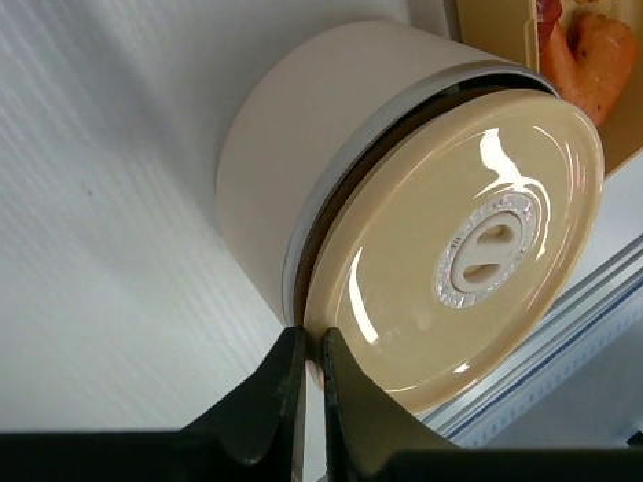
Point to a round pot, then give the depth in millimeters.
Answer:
(301, 161), 147 millimeters

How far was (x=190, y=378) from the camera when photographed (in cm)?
23.9

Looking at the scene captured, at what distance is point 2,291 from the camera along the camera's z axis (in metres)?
0.170

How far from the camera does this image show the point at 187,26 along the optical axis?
6.31 inches

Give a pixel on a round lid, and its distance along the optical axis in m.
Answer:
(452, 257), 0.162 m

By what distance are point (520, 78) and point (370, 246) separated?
6.5 cm

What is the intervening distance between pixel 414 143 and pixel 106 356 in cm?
14.7

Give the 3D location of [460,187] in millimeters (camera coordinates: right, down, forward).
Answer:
(38, -14, 147)

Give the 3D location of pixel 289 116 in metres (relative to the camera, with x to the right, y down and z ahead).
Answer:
(-0.010, -0.036, 0.159)

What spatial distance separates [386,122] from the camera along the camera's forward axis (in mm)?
138

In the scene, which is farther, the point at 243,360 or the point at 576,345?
the point at 576,345

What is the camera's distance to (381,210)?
13.5 cm

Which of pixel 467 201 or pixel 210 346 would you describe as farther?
pixel 210 346

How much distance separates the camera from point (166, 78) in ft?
0.541

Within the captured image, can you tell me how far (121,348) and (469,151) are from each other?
0.495ft

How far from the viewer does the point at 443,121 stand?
0.136 metres

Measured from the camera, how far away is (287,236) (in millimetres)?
147

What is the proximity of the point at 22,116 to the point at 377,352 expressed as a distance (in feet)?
0.407

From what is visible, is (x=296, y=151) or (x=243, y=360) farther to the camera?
(x=243, y=360)
